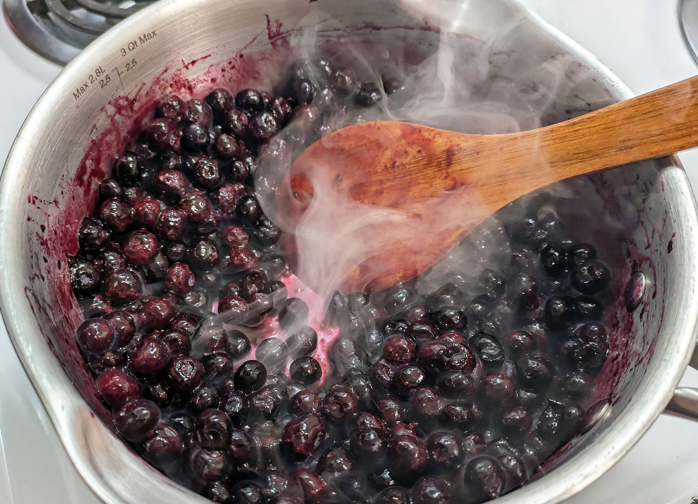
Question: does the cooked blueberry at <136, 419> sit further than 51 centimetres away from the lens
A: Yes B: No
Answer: B

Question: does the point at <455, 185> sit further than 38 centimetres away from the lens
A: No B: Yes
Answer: A

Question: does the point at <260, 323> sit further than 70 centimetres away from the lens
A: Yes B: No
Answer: B

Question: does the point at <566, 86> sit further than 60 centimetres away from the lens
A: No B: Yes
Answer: A

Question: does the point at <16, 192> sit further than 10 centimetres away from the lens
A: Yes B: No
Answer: A

